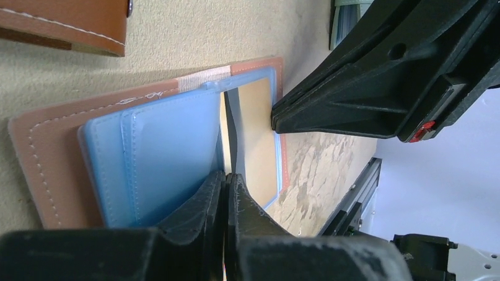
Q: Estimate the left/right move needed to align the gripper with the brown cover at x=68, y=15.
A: left 3.6 centimeters
